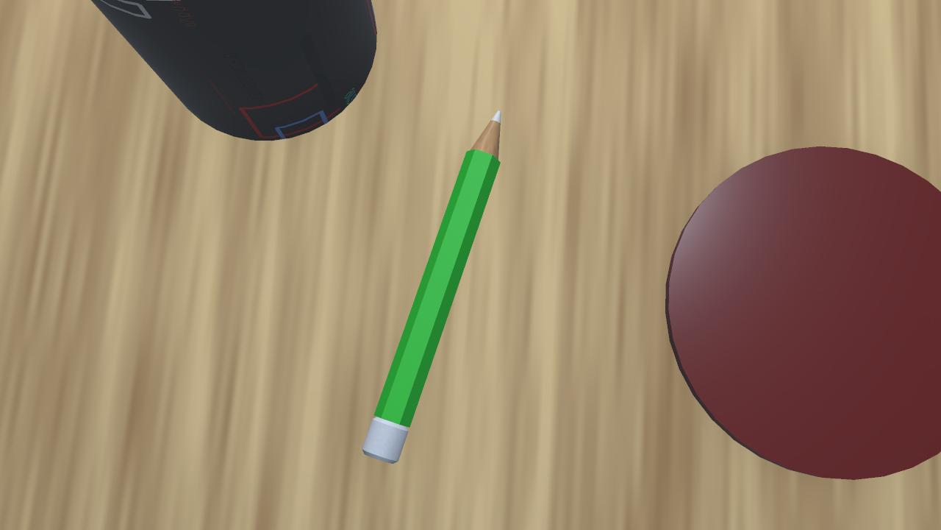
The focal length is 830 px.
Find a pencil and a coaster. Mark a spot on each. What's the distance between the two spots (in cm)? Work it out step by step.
Pencil: at (434, 298), depth ≈ 21.9 cm
Coaster: at (815, 311), depth ≈ 22.4 cm
Offset in the image plane ≈ 10.2 cm
Depth offset = 22.4 - 21.9 = 0.5 cm
Distance = sqrt(offset in the image plane^2 + depth offset^2) = sqrt(10.2^2 + 0.5^2) = 10.2 cm
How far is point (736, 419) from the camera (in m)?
0.219
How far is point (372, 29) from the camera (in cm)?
22.6
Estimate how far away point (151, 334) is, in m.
0.226
